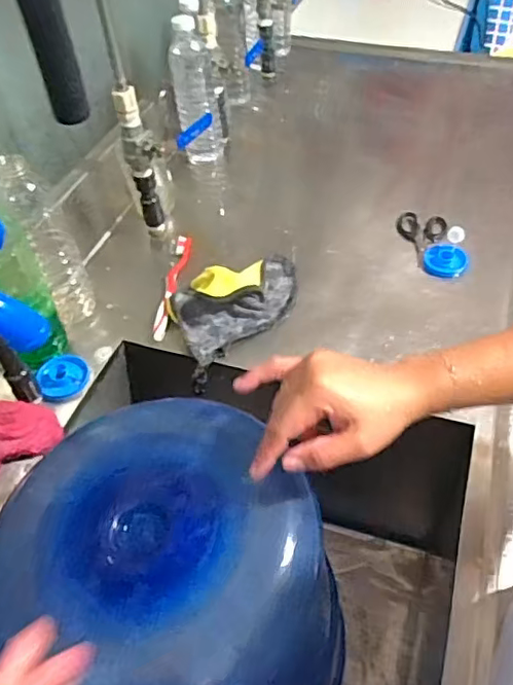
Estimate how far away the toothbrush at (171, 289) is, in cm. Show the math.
Edges: (187, 236), (155, 341)
Actual size across the line of sight ≈ 14.0 cm
Size in pixels = √((187 − 155)² + (341 − 236)²) = 110 px
Focal length ≈ 590 px
Depth = focal length × actual size ÷ size in pixels = 590 × 14.0 ÷ 110 = 75.1 cm
